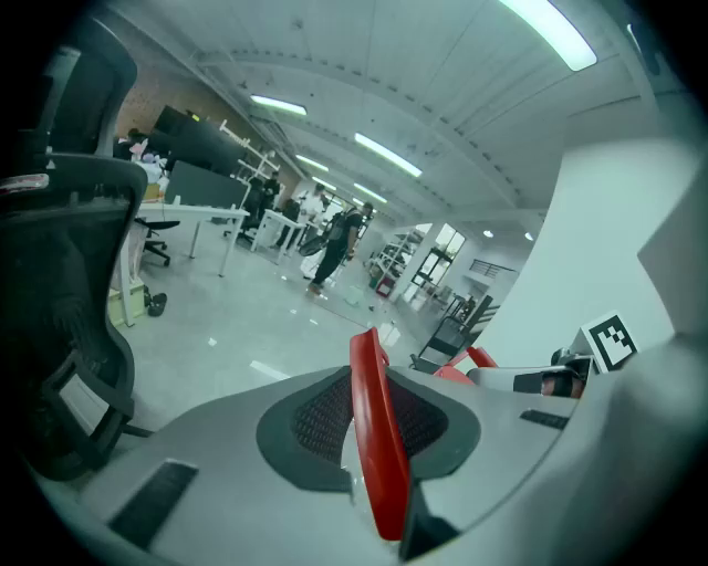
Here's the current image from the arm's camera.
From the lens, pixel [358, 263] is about 602.7 centimetres away.
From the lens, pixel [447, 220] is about 383.7 centimetres away.
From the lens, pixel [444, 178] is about 269.5 centimetres away.
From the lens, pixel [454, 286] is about 645.6 centimetres away.
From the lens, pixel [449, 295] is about 638.8 centimetres away.
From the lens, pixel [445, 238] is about 591.6 centimetres away.
